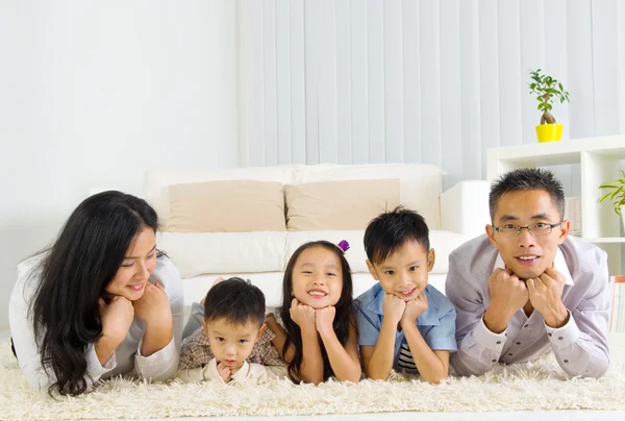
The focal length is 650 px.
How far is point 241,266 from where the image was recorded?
252 cm

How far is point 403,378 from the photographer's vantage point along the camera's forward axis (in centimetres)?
155

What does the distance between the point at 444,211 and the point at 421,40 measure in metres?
1.20

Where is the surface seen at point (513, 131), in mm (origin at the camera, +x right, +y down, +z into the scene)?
(1092, -428, 3525)

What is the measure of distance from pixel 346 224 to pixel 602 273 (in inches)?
60.2

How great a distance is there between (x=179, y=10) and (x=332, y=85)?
1.06 m

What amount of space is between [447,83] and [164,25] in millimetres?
1730

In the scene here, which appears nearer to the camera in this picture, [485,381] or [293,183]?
[485,381]

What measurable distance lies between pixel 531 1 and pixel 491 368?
256cm

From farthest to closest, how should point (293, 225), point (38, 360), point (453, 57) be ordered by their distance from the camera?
point (453, 57) > point (293, 225) > point (38, 360)

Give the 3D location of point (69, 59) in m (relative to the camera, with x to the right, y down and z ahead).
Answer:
(-1.31, -0.81, 3.48)

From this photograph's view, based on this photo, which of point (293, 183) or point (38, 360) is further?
point (293, 183)

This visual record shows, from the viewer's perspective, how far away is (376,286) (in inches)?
64.7

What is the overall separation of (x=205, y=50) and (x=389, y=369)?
3117 millimetres

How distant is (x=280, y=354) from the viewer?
1.63 metres

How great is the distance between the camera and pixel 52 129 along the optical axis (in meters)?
3.43

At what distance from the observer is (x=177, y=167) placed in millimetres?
4004

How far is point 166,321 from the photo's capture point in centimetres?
148

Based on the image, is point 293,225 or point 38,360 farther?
point 293,225

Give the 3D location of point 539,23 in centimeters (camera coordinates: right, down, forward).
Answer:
(122, -100, 347)

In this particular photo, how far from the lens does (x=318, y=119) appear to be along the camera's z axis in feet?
13.3

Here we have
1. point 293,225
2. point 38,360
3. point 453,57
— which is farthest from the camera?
point 453,57

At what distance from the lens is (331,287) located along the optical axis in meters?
1.53
